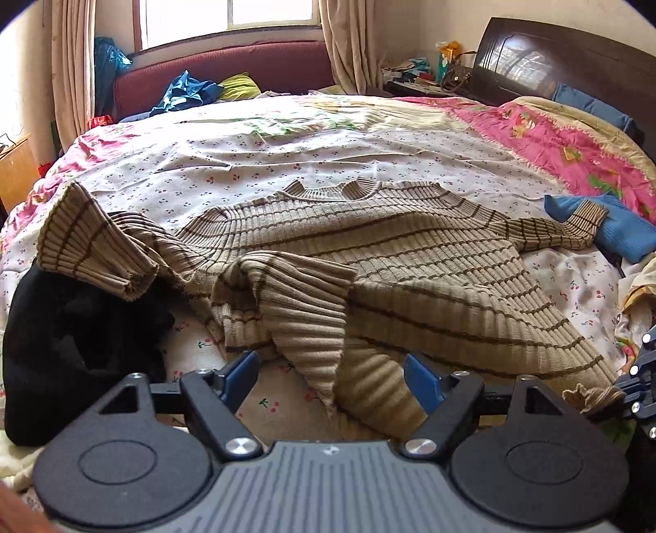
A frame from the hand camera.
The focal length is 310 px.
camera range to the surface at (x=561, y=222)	472 millimeters
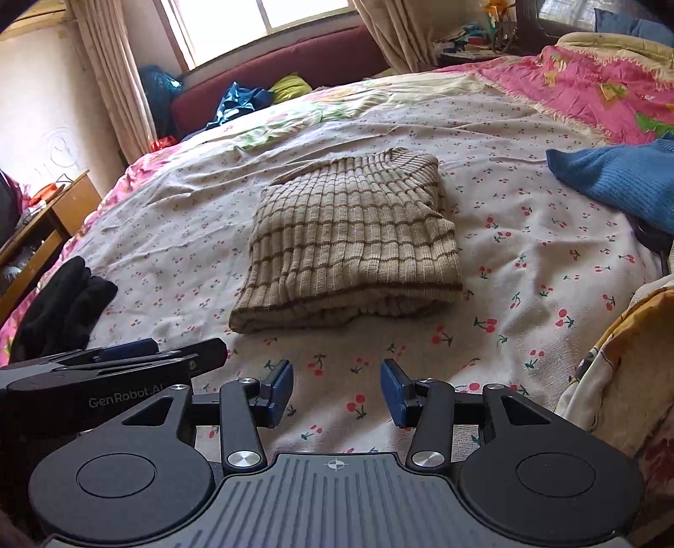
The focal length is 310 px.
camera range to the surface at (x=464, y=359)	196 millimeters
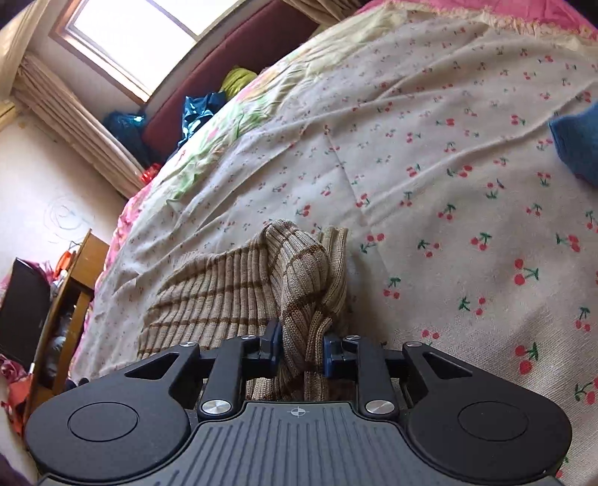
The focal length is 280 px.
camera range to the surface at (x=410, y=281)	149 millimeters
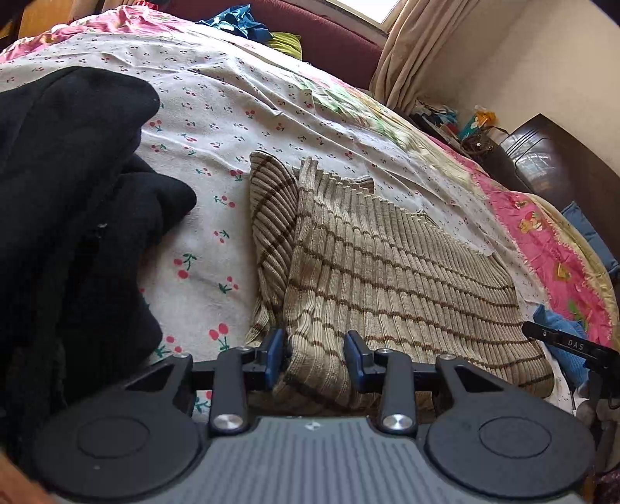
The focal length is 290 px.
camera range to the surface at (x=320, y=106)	519 millimeters
